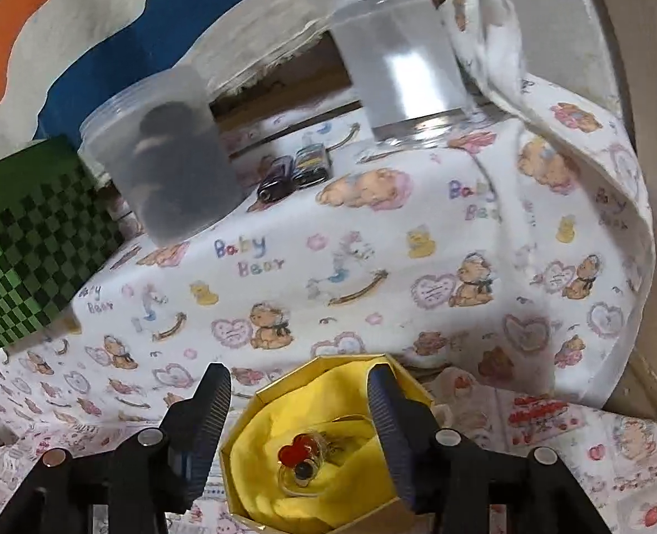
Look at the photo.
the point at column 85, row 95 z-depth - 0.211 metres
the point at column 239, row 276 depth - 0.195 metres
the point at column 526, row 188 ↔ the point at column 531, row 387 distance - 0.135 metres
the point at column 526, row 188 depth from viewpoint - 0.165 metres
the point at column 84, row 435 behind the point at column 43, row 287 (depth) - 0.086 metres
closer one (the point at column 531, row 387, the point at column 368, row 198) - The point at column 368, row 198
